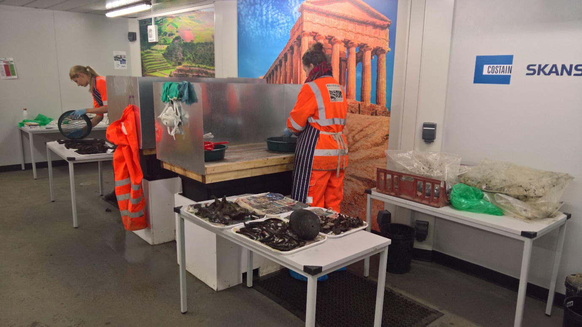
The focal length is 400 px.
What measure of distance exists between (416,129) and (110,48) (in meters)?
6.08

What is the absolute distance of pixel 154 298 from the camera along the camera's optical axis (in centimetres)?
285

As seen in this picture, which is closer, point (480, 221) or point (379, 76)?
point (480, 221)

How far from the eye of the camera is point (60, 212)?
4594 millimetres

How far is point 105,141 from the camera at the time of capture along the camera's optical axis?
5145 millimetres

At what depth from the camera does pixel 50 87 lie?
263 inches

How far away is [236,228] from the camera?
81.0 inches

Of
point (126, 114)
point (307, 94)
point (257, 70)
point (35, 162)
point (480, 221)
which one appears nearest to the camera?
point (480, 221)

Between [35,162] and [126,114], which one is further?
[35,162]

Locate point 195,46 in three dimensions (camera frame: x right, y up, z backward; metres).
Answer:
(-1.56, 1.91, -6.50)

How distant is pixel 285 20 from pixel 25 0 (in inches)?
156

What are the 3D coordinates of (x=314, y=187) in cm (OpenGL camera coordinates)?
(18, -18, -306)

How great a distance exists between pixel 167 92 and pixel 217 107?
49 cm

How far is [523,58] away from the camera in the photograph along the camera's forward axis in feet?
9.28

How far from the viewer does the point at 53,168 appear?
6773 mm

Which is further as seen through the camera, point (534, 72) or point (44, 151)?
point (44, 151)

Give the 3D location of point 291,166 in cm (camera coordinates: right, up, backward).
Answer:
(0, -2, -325)

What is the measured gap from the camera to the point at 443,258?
3467mm

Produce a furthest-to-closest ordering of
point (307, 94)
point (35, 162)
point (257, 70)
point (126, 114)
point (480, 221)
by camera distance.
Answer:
point (35, 162) → point (257, 70) → point (126, 114) → point (307, 94) → point (480, 221)

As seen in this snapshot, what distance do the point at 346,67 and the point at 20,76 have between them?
542cm

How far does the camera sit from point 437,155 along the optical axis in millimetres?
2994

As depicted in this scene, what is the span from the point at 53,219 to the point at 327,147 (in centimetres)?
328

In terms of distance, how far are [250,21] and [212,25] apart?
1.26 m
